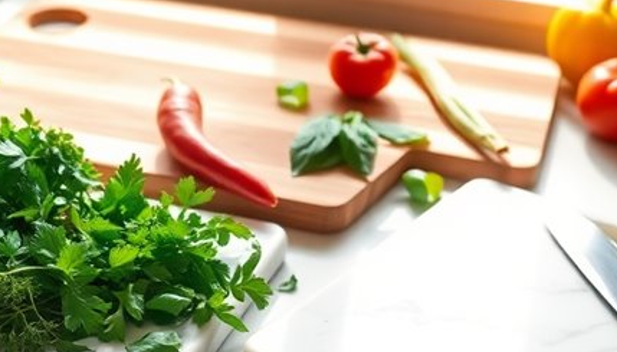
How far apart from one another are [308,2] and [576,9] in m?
0.36

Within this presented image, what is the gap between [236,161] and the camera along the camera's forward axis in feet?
3.88

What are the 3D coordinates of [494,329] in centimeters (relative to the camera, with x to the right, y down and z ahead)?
(15, 13, 99)

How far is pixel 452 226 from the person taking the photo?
113cm

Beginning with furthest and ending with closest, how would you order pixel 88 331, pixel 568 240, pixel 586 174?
pixel 586 174, pixel 568 240, pixel 88 331

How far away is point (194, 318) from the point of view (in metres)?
0.97

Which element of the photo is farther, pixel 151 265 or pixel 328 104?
pixel 328 104

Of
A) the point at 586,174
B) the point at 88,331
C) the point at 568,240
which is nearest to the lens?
the point at 88,331

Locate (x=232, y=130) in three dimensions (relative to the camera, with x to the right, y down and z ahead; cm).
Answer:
(-8, -5, 127)

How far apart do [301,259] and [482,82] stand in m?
0.41

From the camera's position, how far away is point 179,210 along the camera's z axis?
1.13 m

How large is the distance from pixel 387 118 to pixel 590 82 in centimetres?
23

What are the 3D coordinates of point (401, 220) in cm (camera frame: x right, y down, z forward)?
(9, 5, 121)

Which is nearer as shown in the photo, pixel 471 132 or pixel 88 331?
pixel 88 331

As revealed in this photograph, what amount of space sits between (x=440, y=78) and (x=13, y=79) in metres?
0.50

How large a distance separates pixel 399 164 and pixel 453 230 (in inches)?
5.9

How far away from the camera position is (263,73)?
141cm

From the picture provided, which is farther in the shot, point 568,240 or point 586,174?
point 586,174

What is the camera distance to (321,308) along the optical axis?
100 cm

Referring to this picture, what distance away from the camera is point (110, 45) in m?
1.45

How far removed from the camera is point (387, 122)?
132cm

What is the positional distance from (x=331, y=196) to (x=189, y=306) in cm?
25

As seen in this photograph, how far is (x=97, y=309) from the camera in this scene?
0.93 m
